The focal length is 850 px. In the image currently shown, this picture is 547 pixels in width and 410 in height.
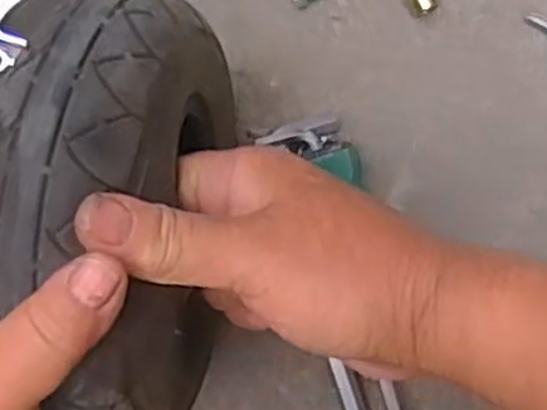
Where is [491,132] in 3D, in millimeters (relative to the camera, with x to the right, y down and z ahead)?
(110, -37, 426)

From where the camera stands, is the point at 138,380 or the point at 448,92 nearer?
the point at 138,380

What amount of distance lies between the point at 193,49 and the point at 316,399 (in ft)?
0.669

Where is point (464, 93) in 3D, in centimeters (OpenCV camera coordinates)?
(9.7, -5.7, 42.8)

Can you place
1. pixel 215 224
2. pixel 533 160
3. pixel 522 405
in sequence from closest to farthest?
pixel 522 405
pixel 215 224
pixel 533 160

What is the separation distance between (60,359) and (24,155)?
6.1 centimetres

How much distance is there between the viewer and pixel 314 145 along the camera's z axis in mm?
408

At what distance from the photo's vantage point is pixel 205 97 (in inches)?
14.01

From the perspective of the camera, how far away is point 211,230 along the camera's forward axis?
26.3 centimetres

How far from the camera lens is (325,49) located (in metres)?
0.434

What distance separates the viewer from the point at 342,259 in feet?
0.850

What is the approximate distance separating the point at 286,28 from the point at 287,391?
0.185 meters

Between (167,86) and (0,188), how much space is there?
2.53 inches

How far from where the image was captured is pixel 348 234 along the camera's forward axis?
0.262 metres

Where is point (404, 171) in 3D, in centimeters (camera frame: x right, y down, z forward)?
(6.6, -1.7, 42.8)

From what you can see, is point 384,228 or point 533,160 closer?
point 384,228

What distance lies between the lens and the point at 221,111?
0.379 metres

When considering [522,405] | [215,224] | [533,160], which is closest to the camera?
[522,405]

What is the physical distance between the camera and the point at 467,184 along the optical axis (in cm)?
42.6

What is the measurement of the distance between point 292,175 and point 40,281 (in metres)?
0.084

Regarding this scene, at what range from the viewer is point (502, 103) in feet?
1.396

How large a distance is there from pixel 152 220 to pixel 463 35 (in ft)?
0.753

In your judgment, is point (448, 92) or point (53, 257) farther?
point (448, 92)
